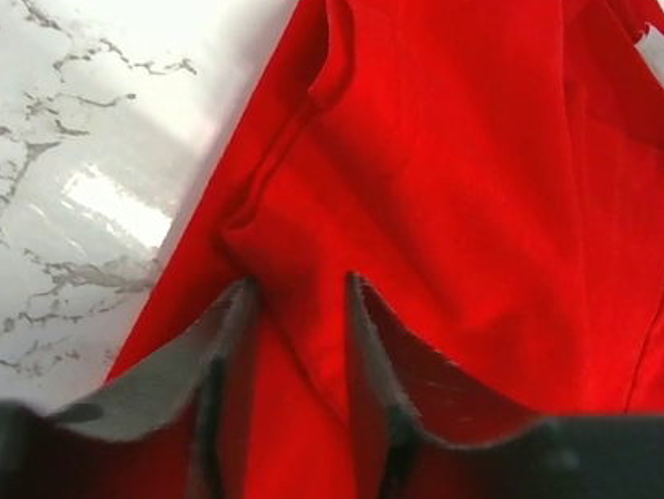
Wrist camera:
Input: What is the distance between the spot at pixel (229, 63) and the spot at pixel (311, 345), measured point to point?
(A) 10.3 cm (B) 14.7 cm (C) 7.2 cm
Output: (C) 7.2 cm
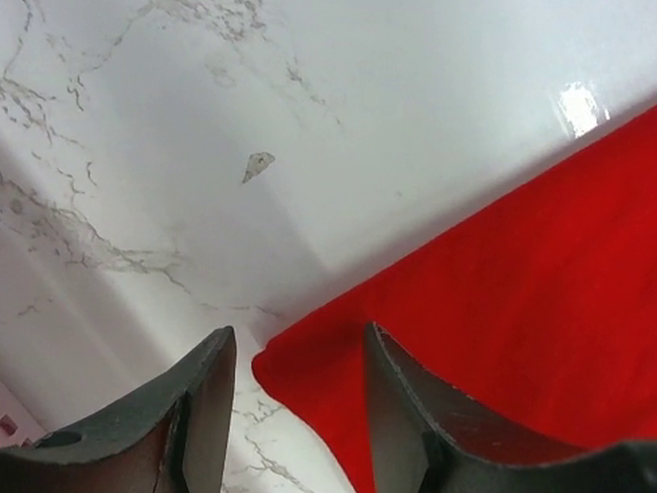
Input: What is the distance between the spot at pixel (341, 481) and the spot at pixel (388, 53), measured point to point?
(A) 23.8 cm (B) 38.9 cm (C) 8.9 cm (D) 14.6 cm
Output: (D) 14.6 cm
